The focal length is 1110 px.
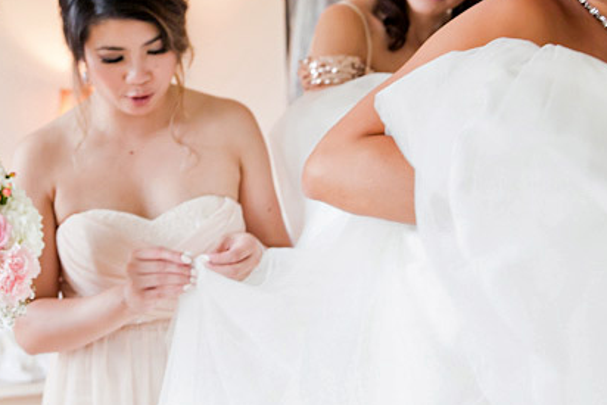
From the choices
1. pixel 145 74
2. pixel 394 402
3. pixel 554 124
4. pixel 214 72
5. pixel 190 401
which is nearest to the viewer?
pixel 554 124

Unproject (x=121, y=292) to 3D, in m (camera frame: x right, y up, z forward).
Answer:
(-0.32, -0.16, 1.99)

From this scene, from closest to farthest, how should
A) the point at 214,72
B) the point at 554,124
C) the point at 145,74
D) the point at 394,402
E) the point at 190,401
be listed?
the point at 554,124 → the point at 394,402 → the point at 190,401 → the point at 145,74 → the point at 214,72

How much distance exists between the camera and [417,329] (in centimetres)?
132

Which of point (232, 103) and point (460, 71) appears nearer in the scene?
point (460, 71)

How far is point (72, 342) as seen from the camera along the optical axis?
209cm

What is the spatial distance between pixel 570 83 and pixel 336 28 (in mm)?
1683

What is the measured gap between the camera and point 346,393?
139 cm

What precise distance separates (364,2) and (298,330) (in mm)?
1547

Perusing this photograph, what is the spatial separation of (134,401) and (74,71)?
667 mm

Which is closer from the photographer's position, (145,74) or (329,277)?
(329,277)

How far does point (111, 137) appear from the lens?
2283 millimetres

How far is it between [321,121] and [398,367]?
883 mm

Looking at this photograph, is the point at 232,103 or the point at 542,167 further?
the point at 232,103

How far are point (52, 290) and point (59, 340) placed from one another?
130 mm

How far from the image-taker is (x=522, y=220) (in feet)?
3.71

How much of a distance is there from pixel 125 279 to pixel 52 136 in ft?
1.25

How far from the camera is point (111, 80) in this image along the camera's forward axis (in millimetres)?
2201

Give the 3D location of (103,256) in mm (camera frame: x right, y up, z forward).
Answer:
(-387, -105, 2155)

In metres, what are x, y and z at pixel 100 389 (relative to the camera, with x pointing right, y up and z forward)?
(-0.39, -0.36, 2.15)

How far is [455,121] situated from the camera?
116 centimetres

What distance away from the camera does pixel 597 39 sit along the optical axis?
145 cm

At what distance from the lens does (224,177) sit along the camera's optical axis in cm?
229
